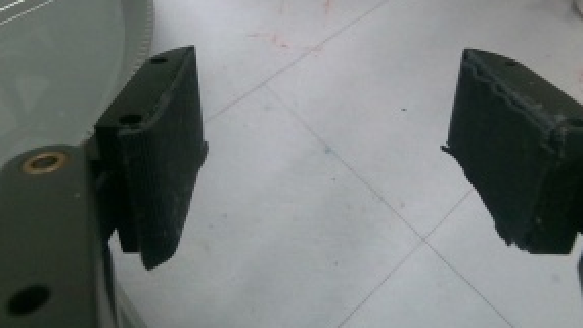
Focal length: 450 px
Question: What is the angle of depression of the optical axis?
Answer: About 65°

